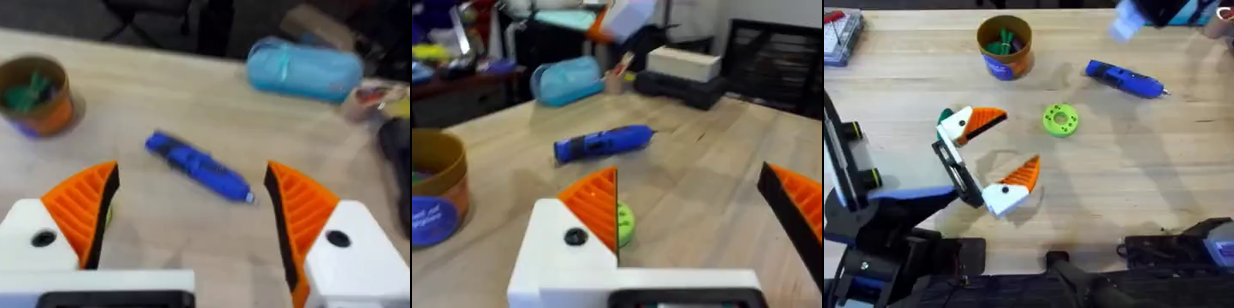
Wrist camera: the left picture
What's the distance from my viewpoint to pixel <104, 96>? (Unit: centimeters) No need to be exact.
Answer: Roughly 42 centimeters.
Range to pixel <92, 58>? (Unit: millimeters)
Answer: Roughly 404 millimeters.
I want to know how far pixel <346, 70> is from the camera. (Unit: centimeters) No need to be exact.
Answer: Roughly 55 centimeters.
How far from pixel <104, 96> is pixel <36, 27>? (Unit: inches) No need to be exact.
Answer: Roughly 59 inches.
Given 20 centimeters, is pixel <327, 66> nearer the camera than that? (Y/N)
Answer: N.
